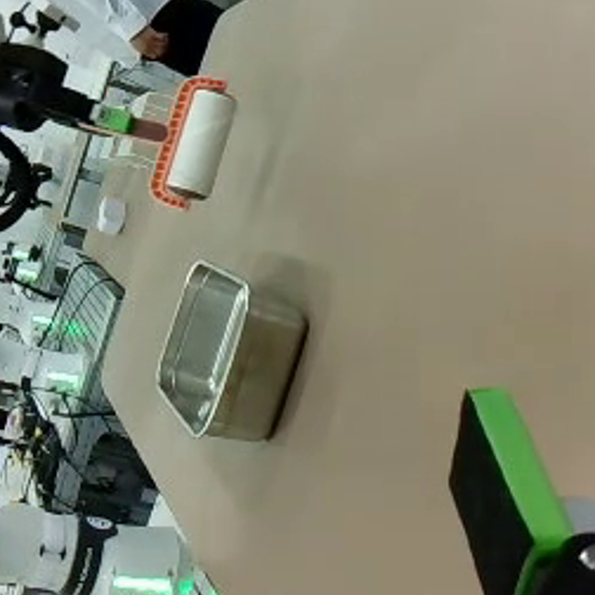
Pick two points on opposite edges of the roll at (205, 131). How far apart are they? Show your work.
True size ≈ 10.3 cm
Edges: (186, 194), (218, 92)
Size in the image = √((218 - 186)² + (194 - 92)²) = 107 px
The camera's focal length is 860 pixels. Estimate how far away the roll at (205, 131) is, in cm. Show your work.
Distance = focal length · true size / size in the image = 860 · 10.3 / 107 = 82.8 cm
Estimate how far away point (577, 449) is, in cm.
34.4
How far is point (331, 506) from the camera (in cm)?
52.1
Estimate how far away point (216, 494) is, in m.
0.699
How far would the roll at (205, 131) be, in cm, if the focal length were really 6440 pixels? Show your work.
Distance = focal length · true size / size in the image = 6440 · 10.3 / 107 = 619.9 cm
